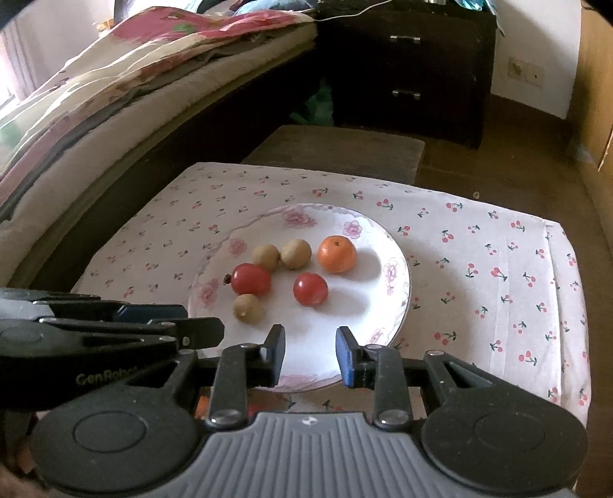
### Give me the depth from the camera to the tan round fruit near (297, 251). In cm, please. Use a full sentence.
Relative to the camera, the tan round fruit near (297, 251) sits at a depth of 25.7 centimeters.

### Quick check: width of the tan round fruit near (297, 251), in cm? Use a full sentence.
To fit around the tan round fruit near (297, 251), the fingers should spread 2.8 centimeters.

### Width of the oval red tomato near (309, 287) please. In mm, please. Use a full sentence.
Measured across, the oval red tomato near (309, 287) comes to 29 millimeters.

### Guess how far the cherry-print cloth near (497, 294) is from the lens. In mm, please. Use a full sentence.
Looking through the camera, the cherry-print cloth near (497, 294) is about 223 millimeters away.

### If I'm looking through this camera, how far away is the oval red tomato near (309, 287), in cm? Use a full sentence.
In this image, the depth of the oval red tomato near (309, 287) is roughly 23.3 centimeters.

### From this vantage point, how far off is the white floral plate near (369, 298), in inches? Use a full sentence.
Along the camera's viewing axis, the white floral plate near (369, 298) is 9.3 inches out.

